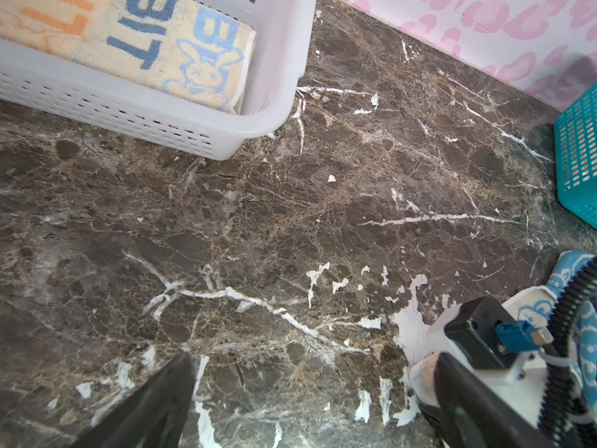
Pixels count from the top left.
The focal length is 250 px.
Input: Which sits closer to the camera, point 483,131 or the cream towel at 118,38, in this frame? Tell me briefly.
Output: That would be the cream towel at 118,38.
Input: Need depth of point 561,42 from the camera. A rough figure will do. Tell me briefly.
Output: It's 16 inches away.
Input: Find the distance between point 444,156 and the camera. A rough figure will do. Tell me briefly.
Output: Point 444,156 sits about 14 inches away.
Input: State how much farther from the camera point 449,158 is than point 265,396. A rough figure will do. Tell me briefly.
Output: I'd say 6 inches.
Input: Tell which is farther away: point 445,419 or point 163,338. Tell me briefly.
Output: Point 163,338 is the more distant one.
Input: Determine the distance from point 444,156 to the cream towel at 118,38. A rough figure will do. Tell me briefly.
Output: roughly 16 inches
